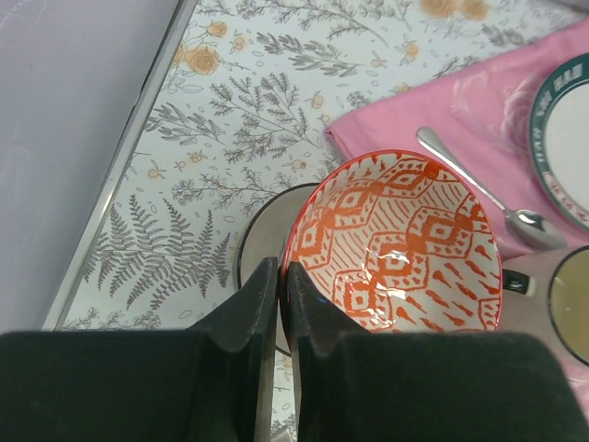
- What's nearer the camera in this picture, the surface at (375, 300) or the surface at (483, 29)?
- The surface at (375, 300) is closer.
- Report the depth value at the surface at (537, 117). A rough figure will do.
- About 14 inches.
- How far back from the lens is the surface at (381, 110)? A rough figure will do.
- About 14 inches.
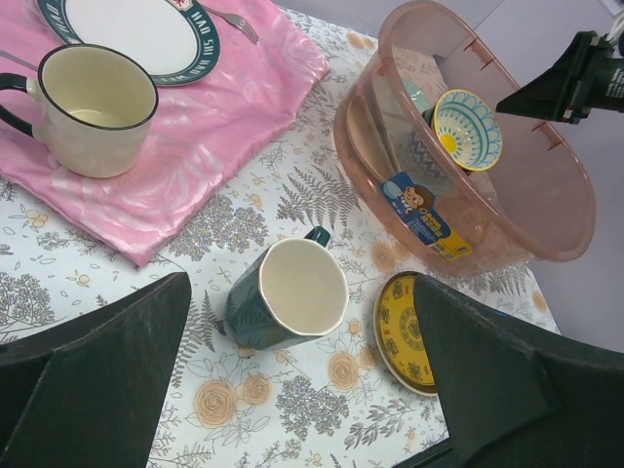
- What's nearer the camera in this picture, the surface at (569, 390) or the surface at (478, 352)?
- The surface at (569, 390) is closer.
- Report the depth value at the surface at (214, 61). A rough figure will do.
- About 19 inches.
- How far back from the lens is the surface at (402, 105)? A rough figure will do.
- About 16 inches.
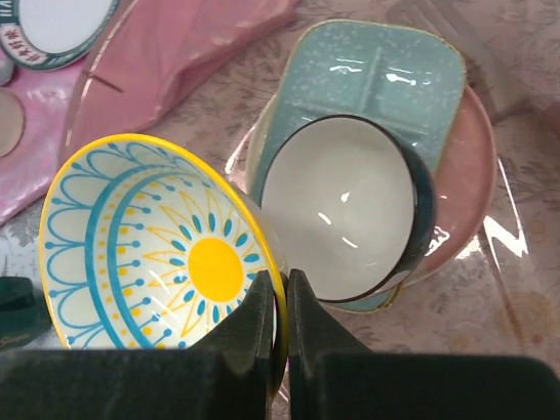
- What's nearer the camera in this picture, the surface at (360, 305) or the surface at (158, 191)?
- The surface at (158, 191) is closer.
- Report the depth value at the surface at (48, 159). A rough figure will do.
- About 18 inches.
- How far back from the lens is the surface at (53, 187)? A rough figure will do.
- About 7 inches.
